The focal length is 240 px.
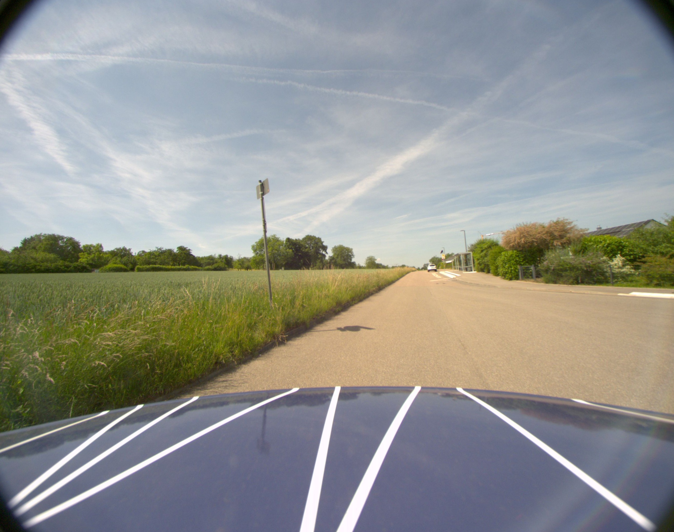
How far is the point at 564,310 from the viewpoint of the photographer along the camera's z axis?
8243 millimetres

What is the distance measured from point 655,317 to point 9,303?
15.9 meters

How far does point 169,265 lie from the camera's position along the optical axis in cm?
7859

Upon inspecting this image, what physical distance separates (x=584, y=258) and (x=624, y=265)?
5.87ft

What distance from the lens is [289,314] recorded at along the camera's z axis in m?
5.70

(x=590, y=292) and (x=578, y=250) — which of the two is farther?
(x=578, y=250)

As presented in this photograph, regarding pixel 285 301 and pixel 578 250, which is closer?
pixel 285 301

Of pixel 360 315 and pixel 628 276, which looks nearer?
pixel 360 315

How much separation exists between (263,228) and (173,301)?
2.57 metres

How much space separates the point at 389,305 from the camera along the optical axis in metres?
10.2

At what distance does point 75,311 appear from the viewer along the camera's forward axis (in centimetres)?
448

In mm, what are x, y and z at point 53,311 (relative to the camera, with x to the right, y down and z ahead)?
(-4862, 735, 4035)

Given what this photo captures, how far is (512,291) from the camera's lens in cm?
1491

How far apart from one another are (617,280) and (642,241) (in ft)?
12.5

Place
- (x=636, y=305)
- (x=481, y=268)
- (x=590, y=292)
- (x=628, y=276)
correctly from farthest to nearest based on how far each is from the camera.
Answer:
1. (x=481, y=268)
2. (x=628, y=276)
3. (x=590, y=292)
4. (x=636, y=305)

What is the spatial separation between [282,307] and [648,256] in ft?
76.8

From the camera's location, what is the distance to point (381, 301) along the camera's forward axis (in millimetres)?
11485

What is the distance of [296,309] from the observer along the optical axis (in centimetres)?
595

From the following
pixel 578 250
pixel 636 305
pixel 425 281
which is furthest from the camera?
pixel 425 281

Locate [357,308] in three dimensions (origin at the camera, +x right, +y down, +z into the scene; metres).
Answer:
(0.79, 1.63, 9.74)

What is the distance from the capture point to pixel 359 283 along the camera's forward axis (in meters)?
12.1

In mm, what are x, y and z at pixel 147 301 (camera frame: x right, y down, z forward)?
(-4645, 814, 5768)

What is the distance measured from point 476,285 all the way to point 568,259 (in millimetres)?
5404
